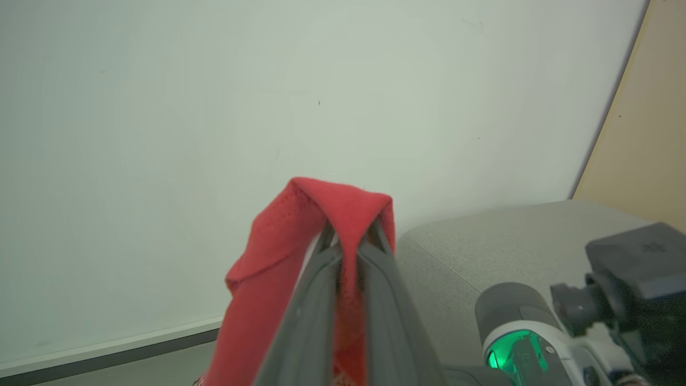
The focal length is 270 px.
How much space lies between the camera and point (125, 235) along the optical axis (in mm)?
499

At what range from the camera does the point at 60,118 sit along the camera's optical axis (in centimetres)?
40.5

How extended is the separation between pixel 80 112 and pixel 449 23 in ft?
2.484

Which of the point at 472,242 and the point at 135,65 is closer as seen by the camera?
the point at 135,65

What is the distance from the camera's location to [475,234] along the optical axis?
621 millimetres

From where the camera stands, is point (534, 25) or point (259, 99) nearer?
point (259, 99)

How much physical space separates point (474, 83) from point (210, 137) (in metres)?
0.684

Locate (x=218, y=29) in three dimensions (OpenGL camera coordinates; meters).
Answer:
(-0.209, 0.276, -0.460)

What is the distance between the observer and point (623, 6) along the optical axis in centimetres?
90.6

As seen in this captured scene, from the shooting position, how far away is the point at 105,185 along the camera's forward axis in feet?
1.510

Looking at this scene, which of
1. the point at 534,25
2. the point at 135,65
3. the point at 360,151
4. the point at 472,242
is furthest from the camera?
the point at 534,25

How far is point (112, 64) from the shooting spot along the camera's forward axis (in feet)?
1.354

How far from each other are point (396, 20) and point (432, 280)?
22.03 inches

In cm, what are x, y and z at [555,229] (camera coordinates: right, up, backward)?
(55.9, -9.5, -67.9)

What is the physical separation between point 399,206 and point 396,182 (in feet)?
0.243

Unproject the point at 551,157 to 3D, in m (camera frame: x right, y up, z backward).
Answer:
(0.864, 0.147, -1.077)

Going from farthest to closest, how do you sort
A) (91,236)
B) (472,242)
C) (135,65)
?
(472,242) > (91,236) > (135,65)

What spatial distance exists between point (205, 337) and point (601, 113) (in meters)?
1.735

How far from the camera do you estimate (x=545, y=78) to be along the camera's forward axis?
0.862 meters

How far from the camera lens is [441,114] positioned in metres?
0.734

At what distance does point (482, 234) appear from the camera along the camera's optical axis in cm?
62.3

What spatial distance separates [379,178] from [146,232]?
0.531 metres

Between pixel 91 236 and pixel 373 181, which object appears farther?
pixel 373 181
